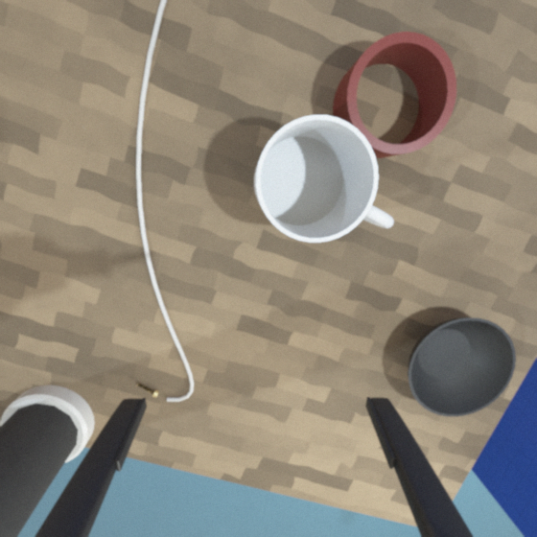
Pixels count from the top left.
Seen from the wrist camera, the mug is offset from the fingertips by 5.9 centimeters to the right.
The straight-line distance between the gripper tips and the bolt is 30.0 centimeters.
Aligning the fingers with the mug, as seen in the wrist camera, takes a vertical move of 4.3 centimeters up.
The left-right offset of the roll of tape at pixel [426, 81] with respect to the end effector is 15.0 centimeters to the right.
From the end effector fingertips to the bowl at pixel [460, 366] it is 36.2 centimeters.
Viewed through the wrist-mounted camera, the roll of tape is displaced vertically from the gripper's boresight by 12.8 centimeters up.
